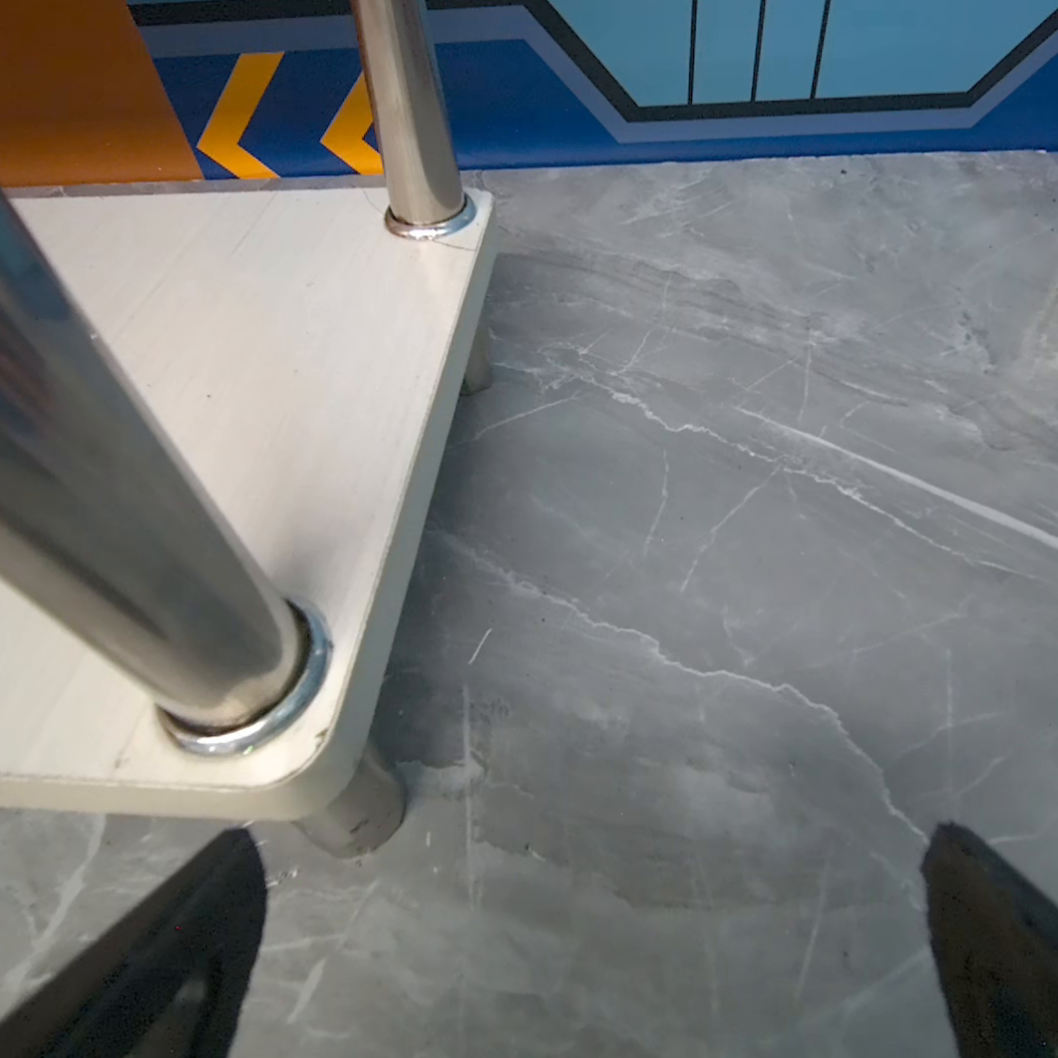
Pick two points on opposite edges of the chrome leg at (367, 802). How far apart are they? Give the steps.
Real size: about 2.4 cm
Edge pixels: (324, 850), (394, 773)
Apparent size = sqrt((394 - 324)^2 + (850 - 773)^2) = 104 px
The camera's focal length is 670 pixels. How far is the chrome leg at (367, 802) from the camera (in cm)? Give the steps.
Distance = focal length * real size / apparent size = 670 * 2.4 / 104 = 15.5 cm
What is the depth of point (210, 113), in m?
0.423
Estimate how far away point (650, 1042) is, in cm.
14.0
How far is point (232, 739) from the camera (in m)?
0.115
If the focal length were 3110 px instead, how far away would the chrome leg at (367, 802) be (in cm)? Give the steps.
Distance = focal length * real size / apparent size = 3110 * 2.4 / 104 = 71.8 cm
